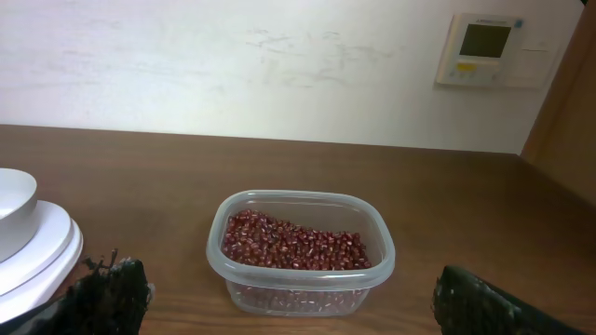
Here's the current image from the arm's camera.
(1) left or right for the white scale at (35, 269)
Solution: left
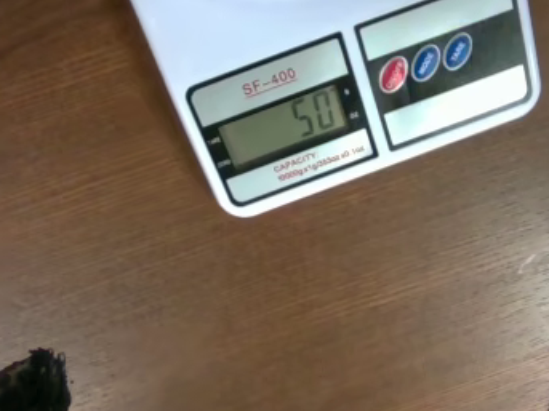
(2) left or right for the white scale at (344, 58)
Solution: right
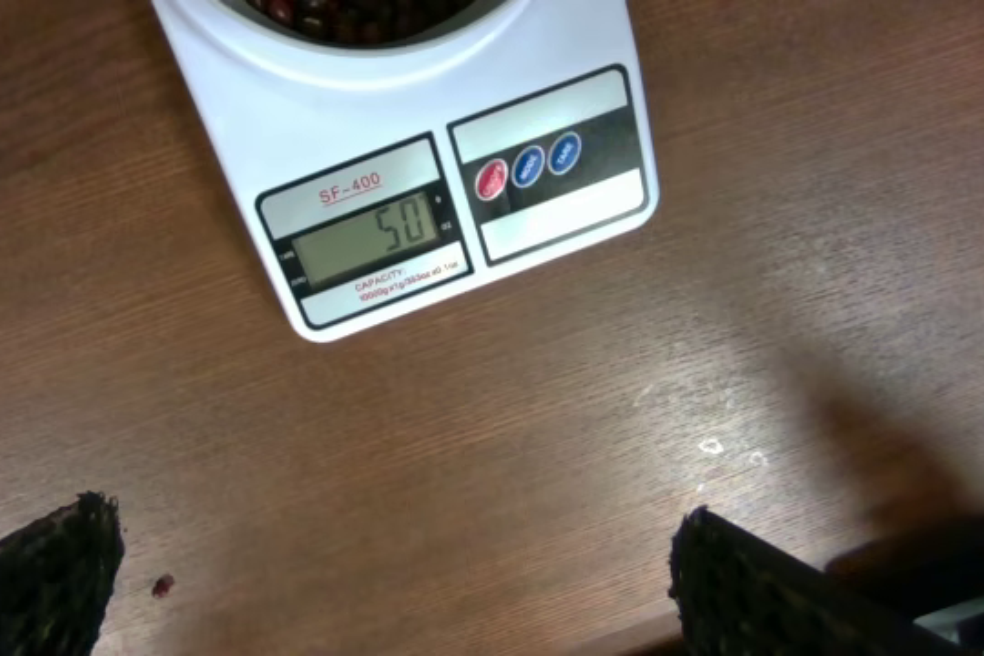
(3) left or right for the white scale at (436, 161)
Solution: right
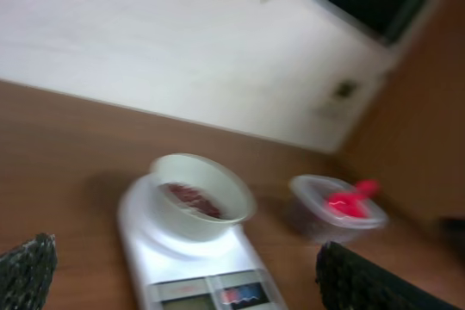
(4) left or right for the scale at (207, 275)
Solution: right
